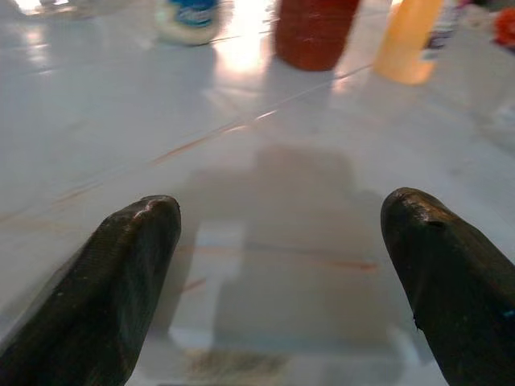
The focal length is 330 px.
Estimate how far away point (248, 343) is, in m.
0.095
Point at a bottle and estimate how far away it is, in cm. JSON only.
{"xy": [314, 27], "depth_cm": 23.4}
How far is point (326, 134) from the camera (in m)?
0.189
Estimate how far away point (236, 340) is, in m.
0.095
